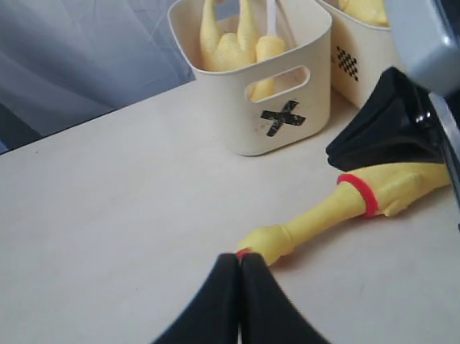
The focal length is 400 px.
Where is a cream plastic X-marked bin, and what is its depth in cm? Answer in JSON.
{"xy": [249, 134], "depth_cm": 50.4}
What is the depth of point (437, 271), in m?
0.382
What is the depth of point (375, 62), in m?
0.464
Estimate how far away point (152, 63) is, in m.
0.823
